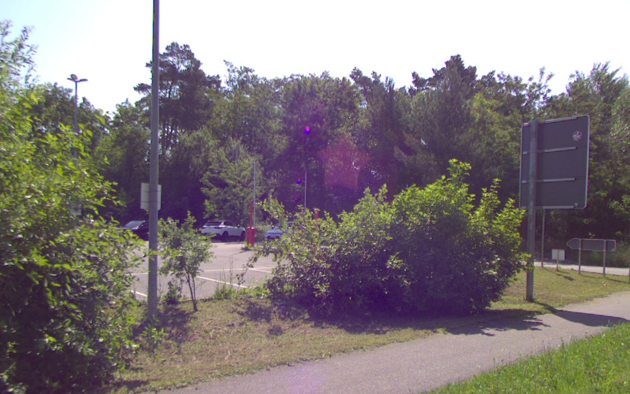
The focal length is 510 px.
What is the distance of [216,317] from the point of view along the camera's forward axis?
8745 millimetres

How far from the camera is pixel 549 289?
1578 centimetres

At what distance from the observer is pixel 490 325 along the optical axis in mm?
9455

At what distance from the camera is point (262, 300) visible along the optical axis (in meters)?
10.3

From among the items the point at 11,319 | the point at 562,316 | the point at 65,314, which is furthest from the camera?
the point at 562,316

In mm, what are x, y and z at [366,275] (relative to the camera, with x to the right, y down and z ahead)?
(1038, 1522, 10326)

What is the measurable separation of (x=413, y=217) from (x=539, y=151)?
5086 mm

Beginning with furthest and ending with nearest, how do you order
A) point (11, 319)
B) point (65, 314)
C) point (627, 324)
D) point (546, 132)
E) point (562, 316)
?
point (546, 132) → point (562, 316) → point (627, 324) → point (11, 319) → point (65, 314)

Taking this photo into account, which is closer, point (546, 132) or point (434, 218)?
point (434, 218)

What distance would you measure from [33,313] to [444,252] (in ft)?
28.7

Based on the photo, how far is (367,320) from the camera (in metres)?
10.0

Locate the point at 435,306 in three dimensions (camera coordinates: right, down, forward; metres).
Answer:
(2.72, 2.41, 11.70)

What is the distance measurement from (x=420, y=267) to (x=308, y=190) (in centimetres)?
3036

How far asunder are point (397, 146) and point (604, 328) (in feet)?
107

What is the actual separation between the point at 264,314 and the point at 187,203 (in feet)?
123

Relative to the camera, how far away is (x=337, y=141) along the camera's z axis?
41.1 m

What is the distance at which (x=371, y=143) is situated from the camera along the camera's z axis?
4069 cm

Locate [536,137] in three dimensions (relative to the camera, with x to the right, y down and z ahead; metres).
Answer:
(5.73, -1.46, 13.77)

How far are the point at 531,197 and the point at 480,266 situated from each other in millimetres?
4259

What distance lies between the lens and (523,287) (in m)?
15.3

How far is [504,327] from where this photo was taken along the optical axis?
9271 mm

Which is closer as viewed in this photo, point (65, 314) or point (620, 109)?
point (65, 314)
